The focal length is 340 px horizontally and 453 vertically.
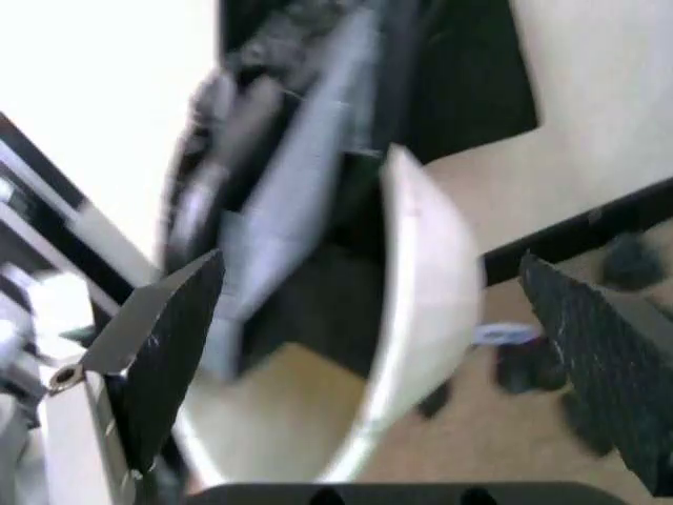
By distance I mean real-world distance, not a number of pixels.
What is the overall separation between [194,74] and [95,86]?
18.9cm

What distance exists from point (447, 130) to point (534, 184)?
14.7cm

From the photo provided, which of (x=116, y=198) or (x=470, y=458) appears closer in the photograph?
(x=470, y=458)

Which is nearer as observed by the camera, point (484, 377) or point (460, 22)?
point (460, 22)

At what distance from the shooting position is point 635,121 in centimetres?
39.0

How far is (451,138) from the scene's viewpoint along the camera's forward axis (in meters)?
0.419

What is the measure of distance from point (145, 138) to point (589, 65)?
0.637 m

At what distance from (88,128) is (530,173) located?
71.4 centimetres

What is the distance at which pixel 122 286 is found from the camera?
1.047m

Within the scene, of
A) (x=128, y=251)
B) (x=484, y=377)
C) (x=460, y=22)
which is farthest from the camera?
(x=128, y=251)

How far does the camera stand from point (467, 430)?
474 mm

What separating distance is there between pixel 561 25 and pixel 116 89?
0.616m

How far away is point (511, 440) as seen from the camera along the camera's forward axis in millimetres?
430

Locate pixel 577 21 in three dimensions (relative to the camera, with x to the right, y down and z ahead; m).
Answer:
(0.258, -0.183, 0.354)

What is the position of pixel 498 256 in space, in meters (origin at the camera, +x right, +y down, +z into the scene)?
(0.263, 0.002, 0.536)

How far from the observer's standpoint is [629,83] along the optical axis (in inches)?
14.65

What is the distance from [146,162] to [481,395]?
0.623 metres

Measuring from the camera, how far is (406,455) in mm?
517

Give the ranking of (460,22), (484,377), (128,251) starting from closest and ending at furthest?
(460,22)
(484,377)
(128,251)

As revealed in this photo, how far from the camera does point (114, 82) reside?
0.533 metres

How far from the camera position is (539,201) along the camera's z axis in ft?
1.546

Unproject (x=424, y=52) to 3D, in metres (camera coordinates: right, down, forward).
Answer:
(0.100, -0.165, 0.368)

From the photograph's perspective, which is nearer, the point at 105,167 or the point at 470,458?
the point at 470,458
